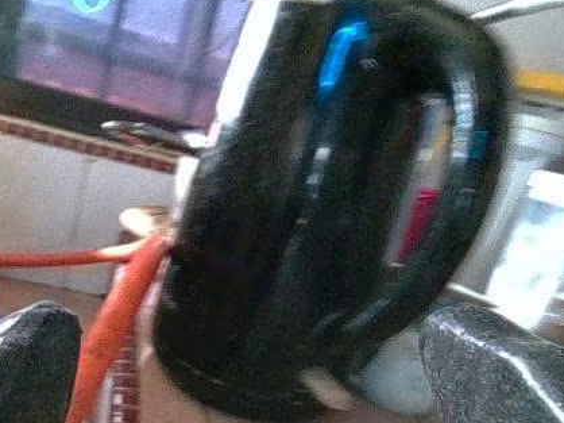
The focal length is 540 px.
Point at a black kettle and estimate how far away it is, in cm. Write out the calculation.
Location: (278, 170)
Opposite edges: (198, 165), (466, 250)
Apparent size = √((466 − 198)² + (250 − 165)²) = 281 px
Real size ≈ 16.9 cm
Distance = focal length × real size / apparent size = 540 × 16.9 / 281 = 32.5 cm
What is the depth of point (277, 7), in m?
0.308
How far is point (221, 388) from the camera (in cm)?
35.0
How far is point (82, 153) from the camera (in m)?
0.698
